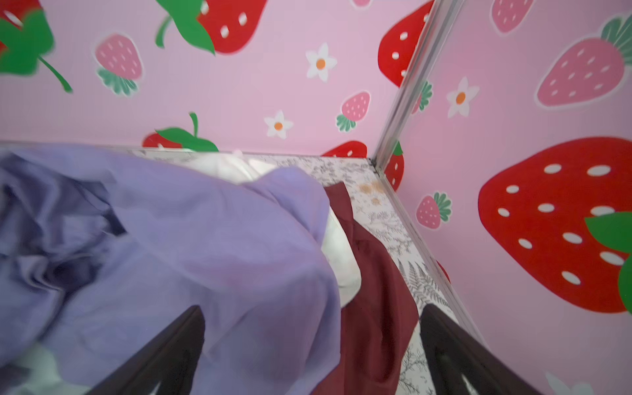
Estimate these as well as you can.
<question>At what distance from the camera does the spot at pixel column 500, row 130 appear (metres)? Number only.</question>
<answer>0.321</answer>
<question>depth from camera for the spot at pixel column 537, row 197
Answer in metres. Number only.</question>
<answer>0.280</answer>
<question>How far off is the spot at pixel column 254, row 269 from the spot at pixel column 514, row 31 (metres)? Number only.</question>
<answer>0.439</answer>
<question>Could you estimate how far the spot at pixel column 254, row 269 is from the camera (metres)? Number only.</question>
<answer>0.172</answer>
